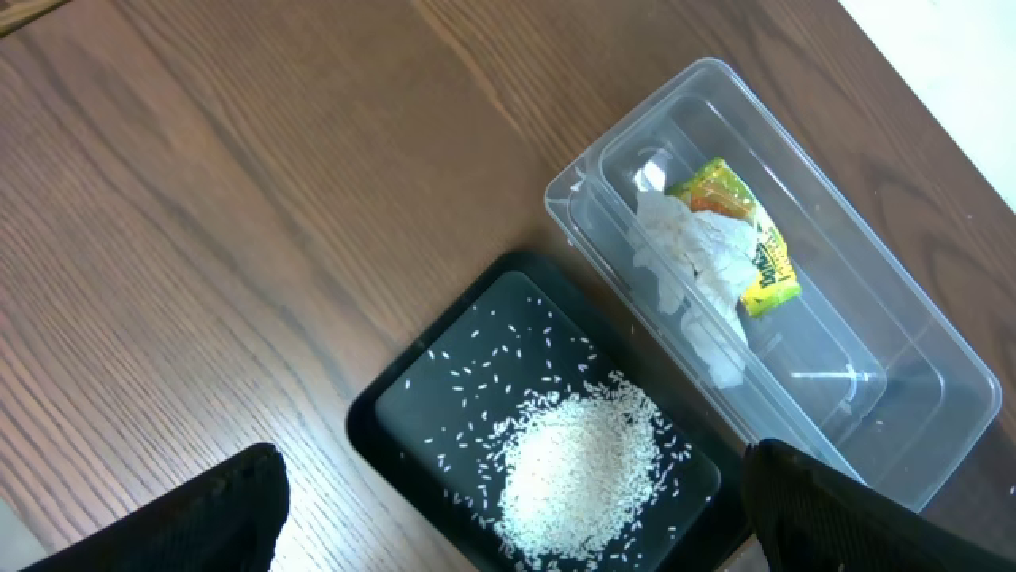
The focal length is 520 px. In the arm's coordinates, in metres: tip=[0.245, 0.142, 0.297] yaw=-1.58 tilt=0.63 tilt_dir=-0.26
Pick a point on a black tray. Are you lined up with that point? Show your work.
Black tray: pixel (519, 296)
Where the gripper would land if it went straight down: (436, 390)
Offset right in the picture ≈ 0.063 m
Offset up in the picture ≈ 0.075 m
Picture right, in the arm's axes = (cos(yaw), sin(yaw)) = (cos(-1.58), sin(-1.58)) = (-0.009, -1.000)
Picture up, in the arm's axes = (-sin(yaw), cos(yaw)) = (1.000, -0.009)
Move = offset right × picture right + offset up × picture up = 0.063 × (-0.009, -1.000) + 0.075 × (1.000, -0.009) = (0.074, -0.064) m
Goal = tip + move = (0.245, 0.142) + (0.074, -0.064) = (0.319, 0.078) m
Distance to move = √(0.074² + (-0.064)²) = 0.098 m
Lined up (within 0.02 m)? 0.098 ≥ 0.02, so no
